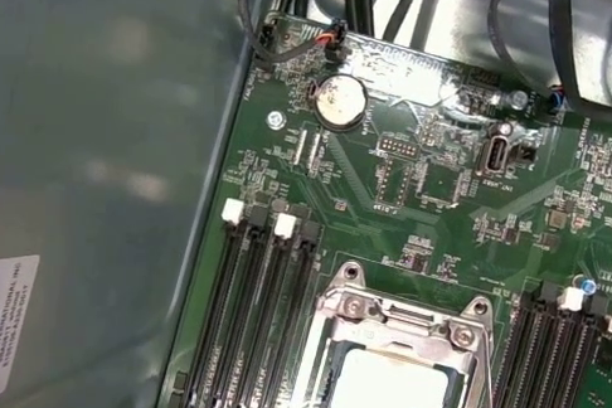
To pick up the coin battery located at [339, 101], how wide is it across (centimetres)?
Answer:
2.1 centimetres
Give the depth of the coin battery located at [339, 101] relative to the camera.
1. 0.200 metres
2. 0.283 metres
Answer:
1
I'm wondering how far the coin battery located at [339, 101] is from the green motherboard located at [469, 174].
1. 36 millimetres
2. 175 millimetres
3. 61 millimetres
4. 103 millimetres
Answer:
3
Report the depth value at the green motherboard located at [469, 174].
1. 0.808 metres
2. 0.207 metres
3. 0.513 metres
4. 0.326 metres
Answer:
2
